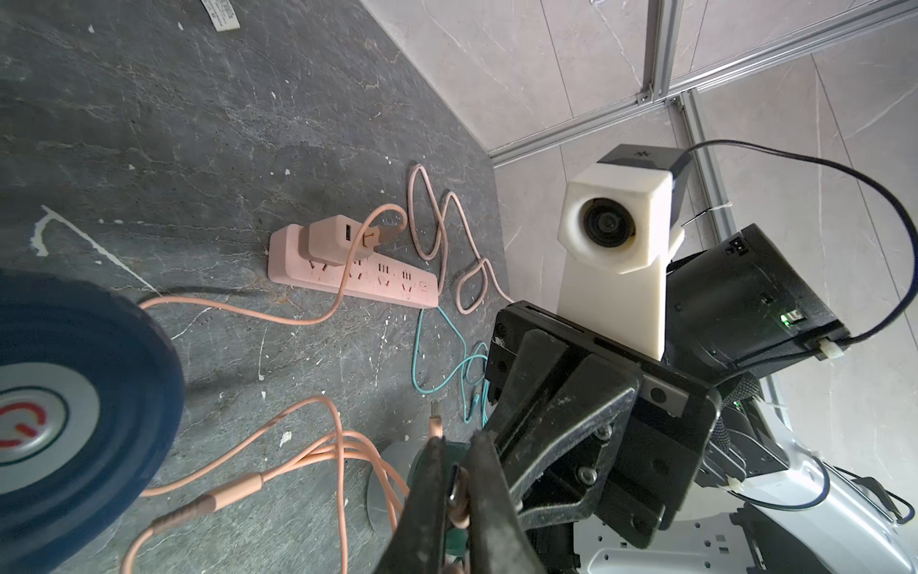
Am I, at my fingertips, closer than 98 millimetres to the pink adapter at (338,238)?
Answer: no
